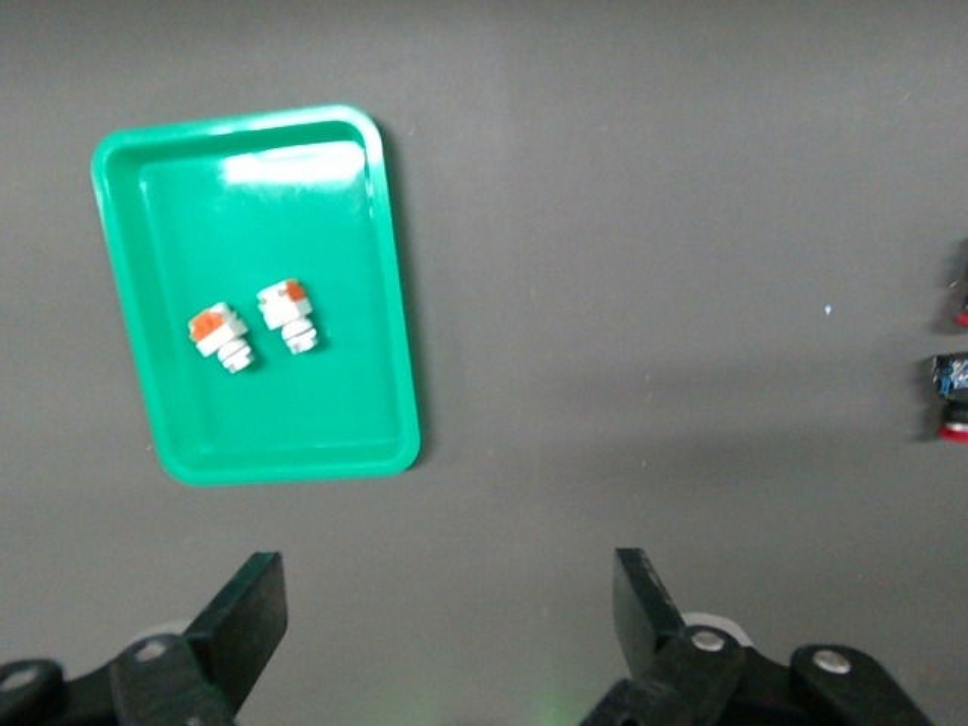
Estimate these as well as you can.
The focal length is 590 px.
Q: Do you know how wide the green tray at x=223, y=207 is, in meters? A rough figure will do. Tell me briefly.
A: The green tray at x=223, y=207 has a width of 0.26 m.
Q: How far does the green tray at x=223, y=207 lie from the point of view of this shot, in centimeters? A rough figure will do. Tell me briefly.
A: Relative to the camera, the green tray at x=223, y=207 sits at a depth of 54 cm.
